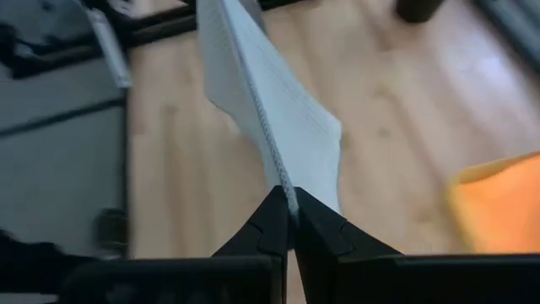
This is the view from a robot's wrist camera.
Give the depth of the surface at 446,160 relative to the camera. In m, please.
~0.429 m
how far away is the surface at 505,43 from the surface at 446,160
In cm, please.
~27.6 cm
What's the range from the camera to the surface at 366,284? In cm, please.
~4.7 cm
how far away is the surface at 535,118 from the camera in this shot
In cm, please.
~43.7 cm
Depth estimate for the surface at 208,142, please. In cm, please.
~49.8 cm
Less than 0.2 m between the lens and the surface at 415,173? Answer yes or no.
No
